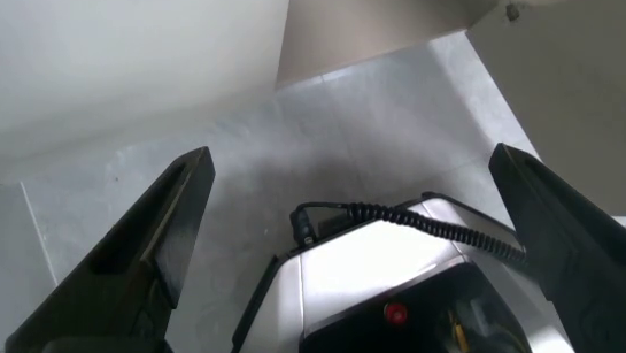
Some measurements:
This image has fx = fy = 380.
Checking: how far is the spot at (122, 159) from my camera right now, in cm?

Depth: 64.7 centimetres.

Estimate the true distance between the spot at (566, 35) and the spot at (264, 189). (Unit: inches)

About 20.2 inches, straight-line.

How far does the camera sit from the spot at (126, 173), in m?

Maybe 0.647 metres.

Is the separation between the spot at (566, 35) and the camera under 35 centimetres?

No

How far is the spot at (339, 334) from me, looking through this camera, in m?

It's about 0.459 metres away.

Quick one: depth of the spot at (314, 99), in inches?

That's 28.5 inches.

